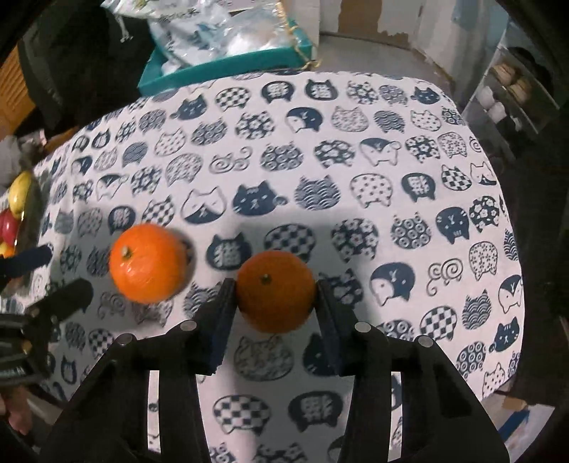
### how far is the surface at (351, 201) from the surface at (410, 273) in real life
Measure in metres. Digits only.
0.082

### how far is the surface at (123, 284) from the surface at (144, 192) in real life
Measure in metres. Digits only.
0.113

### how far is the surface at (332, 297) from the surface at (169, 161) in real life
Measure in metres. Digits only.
0.211

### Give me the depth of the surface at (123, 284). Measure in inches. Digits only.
5.0

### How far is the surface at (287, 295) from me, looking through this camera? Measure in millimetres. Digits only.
97

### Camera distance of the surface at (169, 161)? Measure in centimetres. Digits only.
21.1

